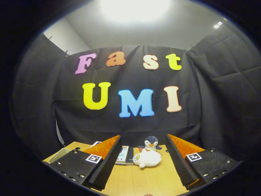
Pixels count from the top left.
If I'm looking through this camera, how far away is the white plush toy @ x=147, y=159?
[A] 78 centimetres
[B] 41 centimetres
[B]

If I'm looking through this camera, how far away is the surface at x=210, y=68?
[A] 64 centimetres
[B] 117 centimetres
[A]

If I'm looking through this camera, how far away is the surface at x=90, y=129?
[A] 47 centimetres
[B] 300 centimetres
[C] 161 centimetres
[D] 87 centimetres
[D]

If I'm looking through this camera, how far away is the surface at x=188, y=103?
[A] 83 centimetres
[B] 45 centimetres
[A]

